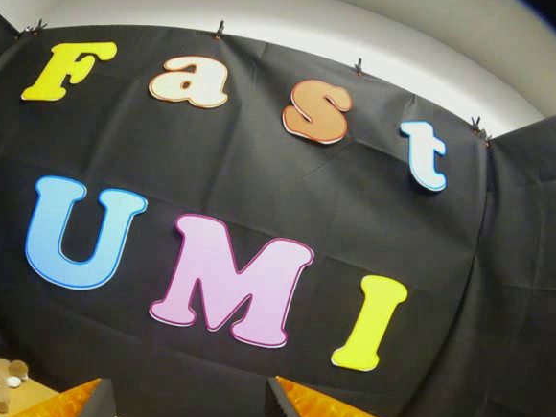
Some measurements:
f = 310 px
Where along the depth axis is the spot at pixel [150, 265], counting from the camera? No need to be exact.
It's 73cm away.
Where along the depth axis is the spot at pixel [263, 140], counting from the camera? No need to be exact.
It's 89cm away.
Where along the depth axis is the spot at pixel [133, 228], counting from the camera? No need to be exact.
It's 75cm away.
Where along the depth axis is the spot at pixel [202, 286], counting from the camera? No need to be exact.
It's 74cm away.
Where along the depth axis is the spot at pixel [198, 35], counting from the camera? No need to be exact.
It's 100cm away.
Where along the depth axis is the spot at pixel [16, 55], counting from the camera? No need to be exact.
It's 87cm away.
